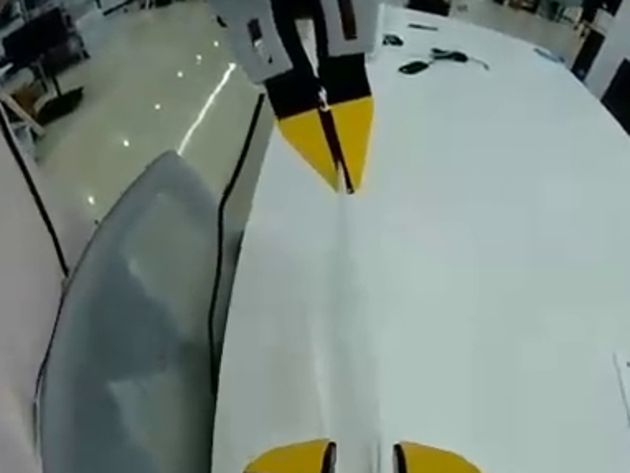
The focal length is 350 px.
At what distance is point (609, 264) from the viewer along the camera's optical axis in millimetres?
475

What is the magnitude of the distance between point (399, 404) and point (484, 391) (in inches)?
4.25

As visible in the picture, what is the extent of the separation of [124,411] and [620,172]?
45.63 inches

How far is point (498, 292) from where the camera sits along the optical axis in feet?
1.43

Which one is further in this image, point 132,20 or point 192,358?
point 132,20

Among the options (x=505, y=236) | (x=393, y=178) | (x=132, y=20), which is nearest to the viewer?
(x=505, y=236)

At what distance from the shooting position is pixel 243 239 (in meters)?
0.49

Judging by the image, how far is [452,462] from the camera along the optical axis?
76 millimetres

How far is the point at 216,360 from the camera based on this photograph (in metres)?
0.39

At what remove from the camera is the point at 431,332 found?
399mm

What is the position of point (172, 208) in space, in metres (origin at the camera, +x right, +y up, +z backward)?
(-0.177, 0.038, -0.406)

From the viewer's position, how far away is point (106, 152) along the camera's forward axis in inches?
79.56

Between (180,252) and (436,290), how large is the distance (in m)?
0.33

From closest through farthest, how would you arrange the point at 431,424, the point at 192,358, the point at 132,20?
the point at 431,424
the point at 192,358
the point at 132,20

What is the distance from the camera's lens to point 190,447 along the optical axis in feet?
1.00

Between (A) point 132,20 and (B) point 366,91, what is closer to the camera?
(B) point 366,91

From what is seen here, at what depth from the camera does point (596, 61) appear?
2.08 meters

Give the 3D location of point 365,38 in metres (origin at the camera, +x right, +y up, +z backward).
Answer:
(0.020, 0.092, -0.142)

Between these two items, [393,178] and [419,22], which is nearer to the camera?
[393,178]

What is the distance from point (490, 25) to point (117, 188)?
15.918 ft

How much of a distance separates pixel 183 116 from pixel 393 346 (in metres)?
2.36

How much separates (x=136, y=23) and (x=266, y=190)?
16.575 ft

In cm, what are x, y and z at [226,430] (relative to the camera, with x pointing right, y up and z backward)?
(-10.0, -20.3, -32.2)
